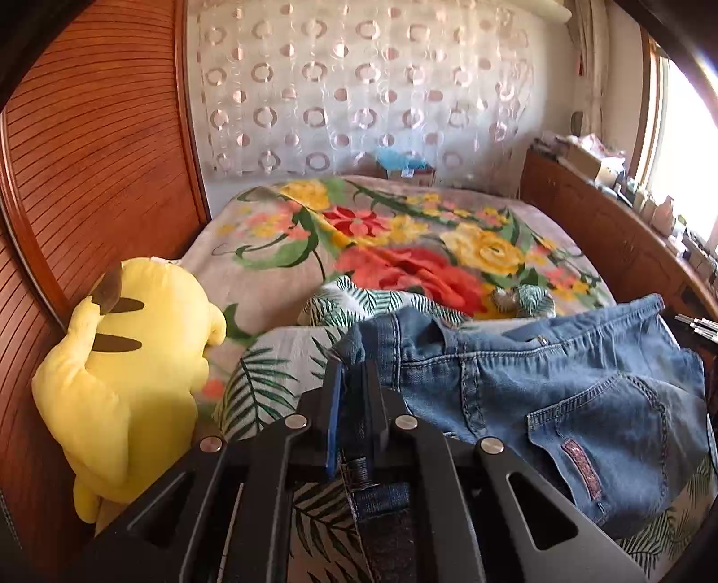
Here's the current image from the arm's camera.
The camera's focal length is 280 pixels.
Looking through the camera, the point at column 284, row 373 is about 20.8 cm away.
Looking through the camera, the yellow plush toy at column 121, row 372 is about 24.8 cm away.
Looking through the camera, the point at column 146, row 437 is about 23.2 cm away.
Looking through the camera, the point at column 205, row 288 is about 54.1 cm away.
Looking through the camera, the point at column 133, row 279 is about 31.1 cm away.
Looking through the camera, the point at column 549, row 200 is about 144.4 cm away.
